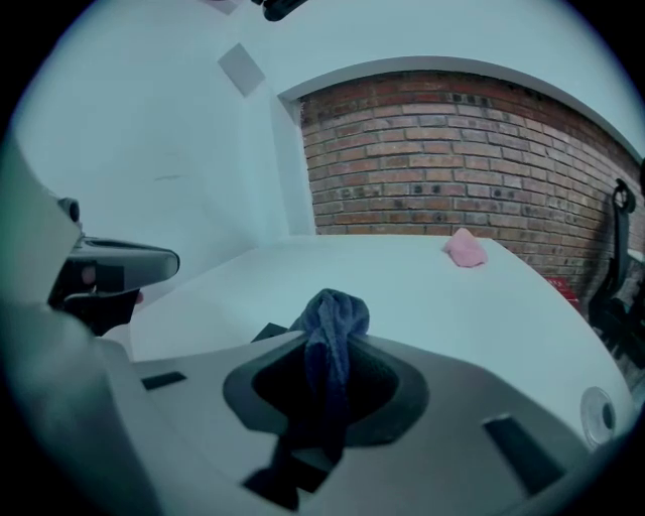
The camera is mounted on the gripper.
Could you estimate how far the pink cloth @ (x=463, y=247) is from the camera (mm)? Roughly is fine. 260 millimetres
